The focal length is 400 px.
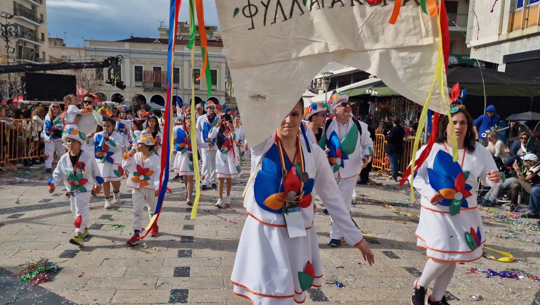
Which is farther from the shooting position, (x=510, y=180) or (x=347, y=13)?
(x=510, y=180)

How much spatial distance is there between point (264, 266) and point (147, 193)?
3616mm

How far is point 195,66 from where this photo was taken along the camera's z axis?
43656mm

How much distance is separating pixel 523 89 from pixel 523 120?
1.84 meters

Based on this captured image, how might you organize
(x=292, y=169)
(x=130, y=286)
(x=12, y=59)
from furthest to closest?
(x=12, y=59) → (x=130, y=286) → (x=292, y=169)

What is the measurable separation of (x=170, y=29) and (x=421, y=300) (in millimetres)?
3108

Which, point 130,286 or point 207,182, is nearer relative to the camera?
point 130,286

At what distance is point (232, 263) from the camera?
475 cm

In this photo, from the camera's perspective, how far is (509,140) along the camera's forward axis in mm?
9656

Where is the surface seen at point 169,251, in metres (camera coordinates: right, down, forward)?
(-1.29, 1.27, 5.10)

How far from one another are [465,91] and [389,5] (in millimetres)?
2531

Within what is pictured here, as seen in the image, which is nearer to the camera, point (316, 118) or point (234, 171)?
point (316, 118)

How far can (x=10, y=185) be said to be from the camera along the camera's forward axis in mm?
9531

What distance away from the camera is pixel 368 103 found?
2398cm

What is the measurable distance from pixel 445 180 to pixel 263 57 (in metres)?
2.20

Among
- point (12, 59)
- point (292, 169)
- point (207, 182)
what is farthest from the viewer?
point (12, 59)

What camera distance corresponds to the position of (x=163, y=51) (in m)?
45.6

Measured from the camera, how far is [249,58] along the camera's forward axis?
6.50 feet

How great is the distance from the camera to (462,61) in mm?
15586

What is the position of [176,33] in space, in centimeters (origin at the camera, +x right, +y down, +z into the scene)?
(-50, -64, 213)

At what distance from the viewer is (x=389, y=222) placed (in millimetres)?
7000

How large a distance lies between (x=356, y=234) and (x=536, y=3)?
49.6 feet

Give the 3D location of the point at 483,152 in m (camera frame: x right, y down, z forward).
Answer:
(1.90, 0.00, 3.55)
